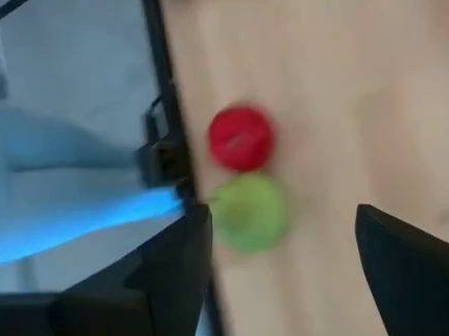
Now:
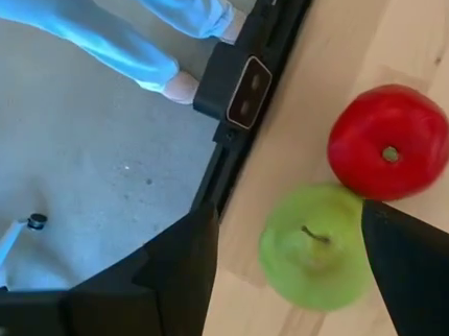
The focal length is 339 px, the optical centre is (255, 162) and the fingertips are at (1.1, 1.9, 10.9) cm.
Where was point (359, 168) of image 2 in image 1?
[240, 160]
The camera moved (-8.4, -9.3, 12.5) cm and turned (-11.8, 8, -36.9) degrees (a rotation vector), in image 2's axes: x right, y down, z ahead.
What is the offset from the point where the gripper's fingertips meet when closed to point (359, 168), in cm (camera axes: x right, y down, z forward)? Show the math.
In image 1: (240, 160)
Lens distortion: small
Without the rotation = (240, 160) rotated by (11.8, -8, 36.9) degrees = (221, 69)
Disparity in x = 221 - 359 = -138 px
Pixels from centre = 221 - 255 = -34 px
Depth = (focal length · move right - pixels from centre · move ahead) / disparity = (339 · (-8.4) - (-34) · 12.5) / (-138) = (-2847.6 - (-425)) / (-138) = -2422.6 / (-138) = 17.6 cm
Right of the camera = (x - centre x) · depth / focal length = (359 - 255) · 17.6 / 339 = 5.4 cm
Down from the camera = (y - centre y) · depth / focal length = (168 - 162) · 17.6 / 339 = 0.3 cm
Offset = (right, down, depth) - fingertips = (5.4, 0.3, 17.6) - (1.1, 1.9, 10.9) = (4.3, -1.6, 6.7) cm
Between the fingers? no
